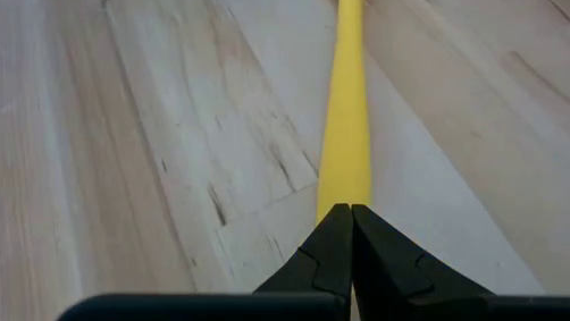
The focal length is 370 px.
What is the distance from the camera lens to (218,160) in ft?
0.468

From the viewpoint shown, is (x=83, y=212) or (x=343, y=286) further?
(x=83, y=212)

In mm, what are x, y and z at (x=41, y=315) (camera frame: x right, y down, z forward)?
(-78, 50, 126)

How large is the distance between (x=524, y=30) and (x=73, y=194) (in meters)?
0.194

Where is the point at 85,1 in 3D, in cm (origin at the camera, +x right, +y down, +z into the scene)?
(-9.9, -8.0, 19.3)

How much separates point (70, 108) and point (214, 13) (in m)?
0.076

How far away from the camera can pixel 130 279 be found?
127mm

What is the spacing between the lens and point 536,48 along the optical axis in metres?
0.145

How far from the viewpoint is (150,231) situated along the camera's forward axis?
134 millimetres

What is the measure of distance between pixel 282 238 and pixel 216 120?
0.056m

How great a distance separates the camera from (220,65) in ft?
0.536

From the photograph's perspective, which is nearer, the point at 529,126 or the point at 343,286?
the point at 343,286

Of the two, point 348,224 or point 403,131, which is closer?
point 348,224

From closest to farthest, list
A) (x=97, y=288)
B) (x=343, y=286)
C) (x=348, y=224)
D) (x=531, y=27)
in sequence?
(x=343, y=286) < (x=348, y=224) < (x=97, y=288) < (x=531, y=27)

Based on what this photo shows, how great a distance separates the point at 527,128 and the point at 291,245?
9.7cm

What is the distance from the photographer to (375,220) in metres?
0.090

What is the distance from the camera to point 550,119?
0.130 m

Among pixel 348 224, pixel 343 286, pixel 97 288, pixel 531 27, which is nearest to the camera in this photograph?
pixel 343 286

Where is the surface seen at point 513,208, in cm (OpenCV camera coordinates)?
(7.7, 1.6, 11.9)

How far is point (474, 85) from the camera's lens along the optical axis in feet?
0.464

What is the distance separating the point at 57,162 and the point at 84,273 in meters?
0.048

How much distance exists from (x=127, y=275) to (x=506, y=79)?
0.158m

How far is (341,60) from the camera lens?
148 mm
